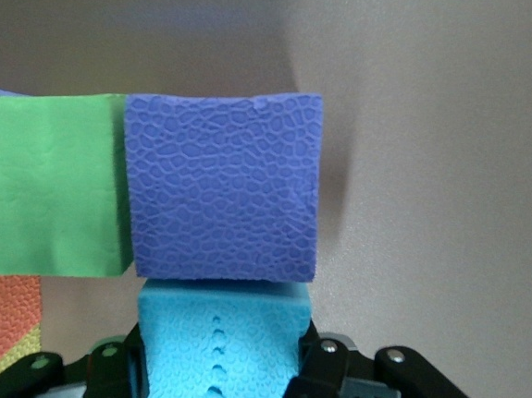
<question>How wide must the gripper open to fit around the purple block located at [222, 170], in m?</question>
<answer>~0.057 m</answer>
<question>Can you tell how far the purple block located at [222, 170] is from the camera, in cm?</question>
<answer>~10.6 cm</answer>
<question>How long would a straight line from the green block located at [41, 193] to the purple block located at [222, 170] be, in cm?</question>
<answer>~5.7 cm</answer>
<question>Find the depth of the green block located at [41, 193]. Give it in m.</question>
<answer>~0.110 m</answer>
